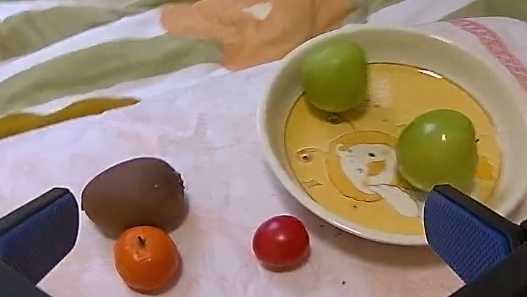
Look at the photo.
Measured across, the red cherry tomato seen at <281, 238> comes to 1.3 in.
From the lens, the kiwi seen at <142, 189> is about 12.7 in away.
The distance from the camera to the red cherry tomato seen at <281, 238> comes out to 12.1 in.
